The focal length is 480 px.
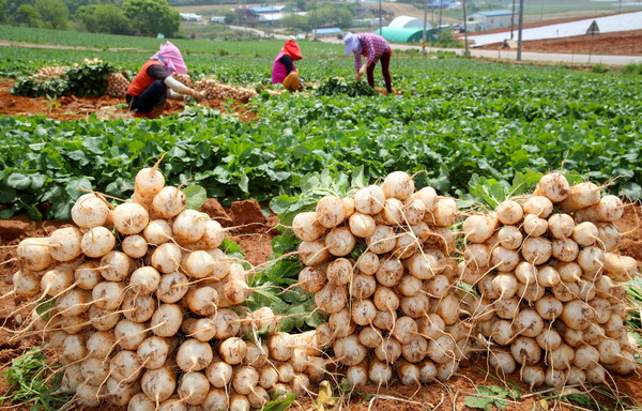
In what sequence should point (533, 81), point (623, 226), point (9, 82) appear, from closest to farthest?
point (623, 226)
point (9, 82)
point (533, 81)

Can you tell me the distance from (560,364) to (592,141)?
15.9 ft

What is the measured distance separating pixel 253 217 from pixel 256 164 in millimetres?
740

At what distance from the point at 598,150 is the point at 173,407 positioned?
604cm

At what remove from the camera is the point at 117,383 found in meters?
2.27

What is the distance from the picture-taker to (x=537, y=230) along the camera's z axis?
258 centimetres

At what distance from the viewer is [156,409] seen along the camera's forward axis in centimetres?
207

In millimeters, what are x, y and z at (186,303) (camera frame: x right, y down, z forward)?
(-666, 485, 2391)

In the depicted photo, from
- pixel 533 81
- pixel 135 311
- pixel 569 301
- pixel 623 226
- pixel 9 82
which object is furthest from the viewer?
pixel 533 81

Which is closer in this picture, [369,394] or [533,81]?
[369,394]

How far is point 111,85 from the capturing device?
1452 cm

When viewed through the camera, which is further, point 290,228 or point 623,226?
point 623,226

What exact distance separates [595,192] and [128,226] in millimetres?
2401

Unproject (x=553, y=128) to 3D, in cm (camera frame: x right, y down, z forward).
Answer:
(374, -123, 776)

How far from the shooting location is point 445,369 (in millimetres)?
2713

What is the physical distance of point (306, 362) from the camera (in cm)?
263

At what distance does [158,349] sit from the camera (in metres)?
2.23

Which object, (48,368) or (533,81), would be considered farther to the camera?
(533,81)

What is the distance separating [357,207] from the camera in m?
2.57

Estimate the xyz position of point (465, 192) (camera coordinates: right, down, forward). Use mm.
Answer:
(1608, -148, 5348)

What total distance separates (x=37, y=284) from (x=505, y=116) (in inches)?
435

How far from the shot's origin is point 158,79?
347 inches

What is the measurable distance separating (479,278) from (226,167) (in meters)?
3.19
